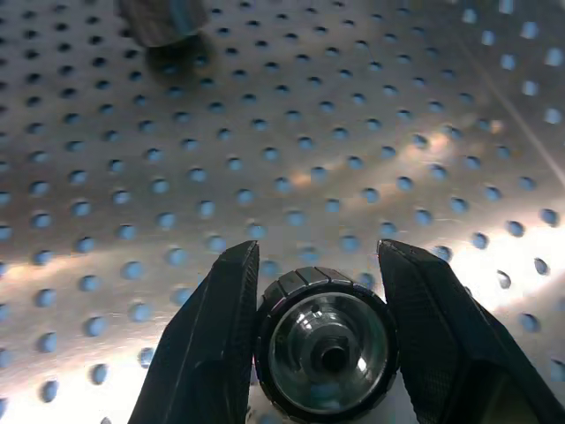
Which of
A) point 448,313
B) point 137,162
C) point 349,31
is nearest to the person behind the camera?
point 448,313

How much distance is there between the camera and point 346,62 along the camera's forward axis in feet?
0.645

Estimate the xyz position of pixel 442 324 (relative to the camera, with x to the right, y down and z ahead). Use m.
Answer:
(0.030, 0.021, 0.063)

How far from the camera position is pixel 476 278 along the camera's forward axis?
0.458 ft

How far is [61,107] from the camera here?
0.613 feet

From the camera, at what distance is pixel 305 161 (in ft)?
0.551

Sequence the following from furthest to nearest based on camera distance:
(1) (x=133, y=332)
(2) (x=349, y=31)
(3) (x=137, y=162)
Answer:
1. (2) (x=349, y=31)
2. (3) (x=137, y=162)
3. (1) (x=133, y=332)

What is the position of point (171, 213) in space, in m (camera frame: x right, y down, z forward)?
(-0.047, 0.001, 0.157)

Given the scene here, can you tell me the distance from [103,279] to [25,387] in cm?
4.4

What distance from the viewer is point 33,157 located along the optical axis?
17.2 cm

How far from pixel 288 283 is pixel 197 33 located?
0.177m

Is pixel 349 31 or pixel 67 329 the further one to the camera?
pixel 349 31

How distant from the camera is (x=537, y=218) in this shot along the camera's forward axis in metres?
0.150

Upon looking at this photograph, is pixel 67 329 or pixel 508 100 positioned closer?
pixel 67 329

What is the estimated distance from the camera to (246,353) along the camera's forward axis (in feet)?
0.238

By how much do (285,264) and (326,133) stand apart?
0.233ft

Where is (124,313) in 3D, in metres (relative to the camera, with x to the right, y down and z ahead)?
(-0.060, 0.040, 0.136)

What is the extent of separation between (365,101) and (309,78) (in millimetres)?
33

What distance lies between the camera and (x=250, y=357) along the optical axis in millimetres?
77

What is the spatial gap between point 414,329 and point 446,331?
13mm

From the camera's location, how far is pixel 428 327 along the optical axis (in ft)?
0.222

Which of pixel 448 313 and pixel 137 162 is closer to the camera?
pixel 448 313

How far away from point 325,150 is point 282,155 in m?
0.021
